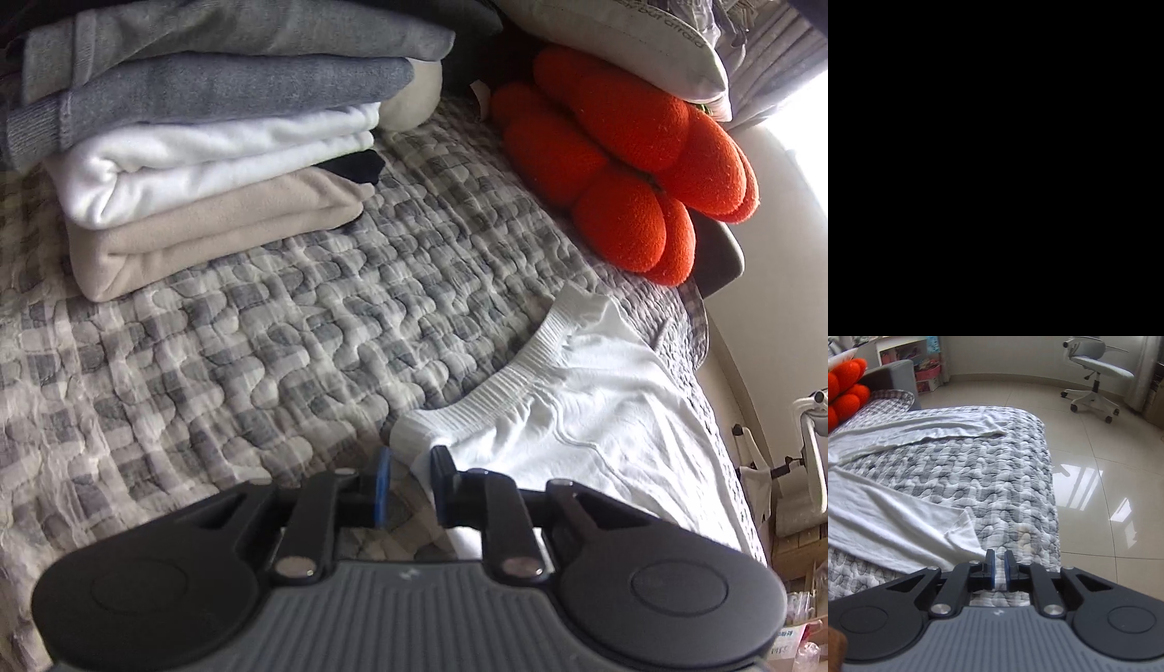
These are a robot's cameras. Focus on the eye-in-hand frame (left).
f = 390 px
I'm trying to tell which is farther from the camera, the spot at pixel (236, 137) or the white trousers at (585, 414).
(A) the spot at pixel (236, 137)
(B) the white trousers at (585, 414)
(B)
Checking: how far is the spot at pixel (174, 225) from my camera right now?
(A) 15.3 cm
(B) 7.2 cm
(A)
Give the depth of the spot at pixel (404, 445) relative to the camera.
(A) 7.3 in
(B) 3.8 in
(A)
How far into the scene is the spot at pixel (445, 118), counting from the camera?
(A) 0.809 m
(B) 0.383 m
(B)
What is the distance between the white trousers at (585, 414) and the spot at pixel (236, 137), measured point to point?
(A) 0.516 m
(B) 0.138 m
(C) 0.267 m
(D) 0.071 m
(C)
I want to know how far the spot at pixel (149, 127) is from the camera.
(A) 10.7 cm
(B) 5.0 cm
(A)
